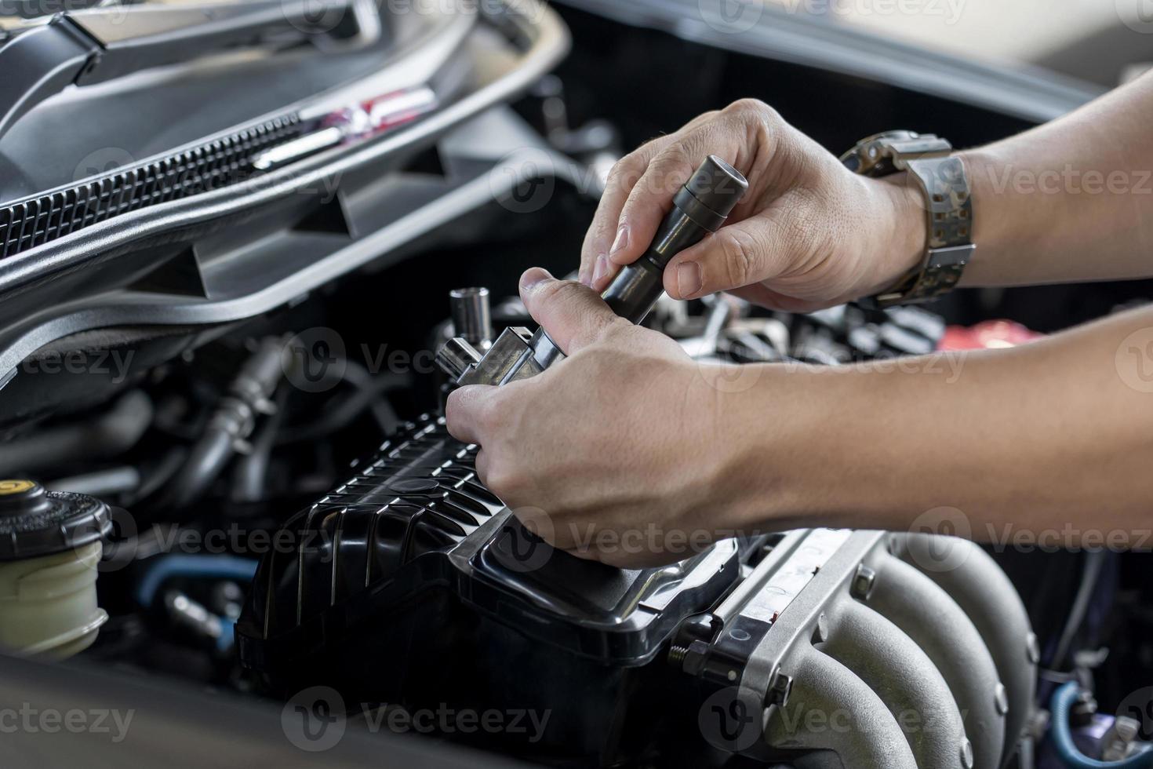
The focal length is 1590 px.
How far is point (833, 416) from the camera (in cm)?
55.4
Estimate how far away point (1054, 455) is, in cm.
54.9
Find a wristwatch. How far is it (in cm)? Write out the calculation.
Position in the image: (937, 206)
Opposite edges: (905, 130), (942, 294)
Size in the image = sqrt((942 - 905)^2 + (294 - 130)^2) = 168 px
True size: about 8.0 cm
Distance = focal length * true size / size in the image = 1590 * 8.0 / 168 = 75.7 cm
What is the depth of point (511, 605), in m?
0.585
